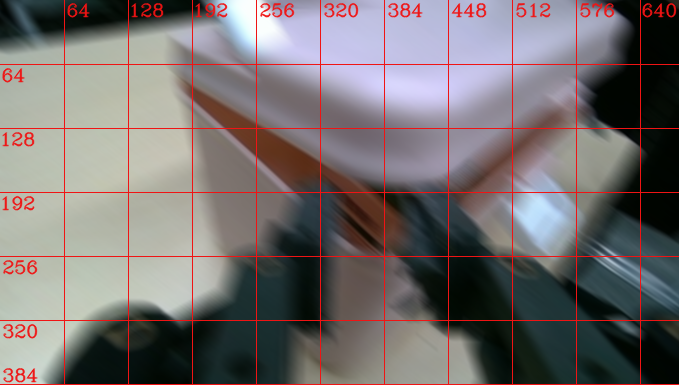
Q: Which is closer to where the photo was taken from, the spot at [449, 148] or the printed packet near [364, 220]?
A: The spot at [449, 148], it seems.
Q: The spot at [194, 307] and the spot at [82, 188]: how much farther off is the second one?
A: 58mm.
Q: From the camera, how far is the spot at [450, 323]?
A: I'd say 80mm.
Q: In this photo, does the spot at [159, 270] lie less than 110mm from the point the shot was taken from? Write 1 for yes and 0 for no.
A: 0
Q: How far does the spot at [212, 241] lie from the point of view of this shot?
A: Its depth is about 264mm.
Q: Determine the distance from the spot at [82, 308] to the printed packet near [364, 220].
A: Approximately 185mm.
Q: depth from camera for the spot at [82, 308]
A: Approximately 216mm.
